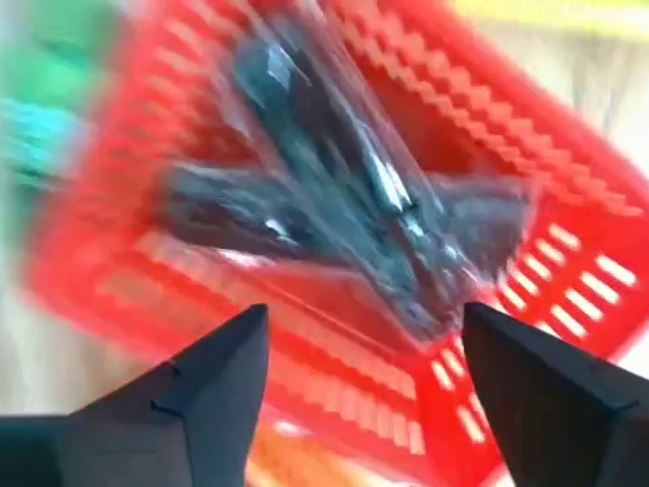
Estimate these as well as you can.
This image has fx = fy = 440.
Pixel (6, 157) is how far from pixel (41, 351)?
1) 3.0 inches
2) 0.6 inches
3) 1.3 inches
1
Compute the depth of pixel (41, 351) in camera coordinates.
1) 14.4 inches
2) 3.2 inches
3) 6.7 inches
4) 1.5 inches
3
For the log: distance between pixel (103, 49) and pixel (572, 388)?
1) 9.3 inches
2) 6.0 inches
2
Is pixel (572, 388) more in the foreground than pixel (298, 277)?
1) Yes
2) No
1
Pixel (214, 348) from pixel (298, 277), distance?
1) 4.7 inches
2) 1.5 inches
3) 3.2 inches
4) 2.2 inches
3
Could you estimate how far pixel (6, 157) is from the camera?
1) 5.8 inches
2) 11.0 inches
1
